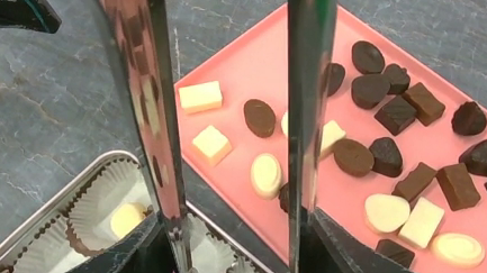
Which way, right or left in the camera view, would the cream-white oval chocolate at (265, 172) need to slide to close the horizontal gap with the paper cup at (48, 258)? left
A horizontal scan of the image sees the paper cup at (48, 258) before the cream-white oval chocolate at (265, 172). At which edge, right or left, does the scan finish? right
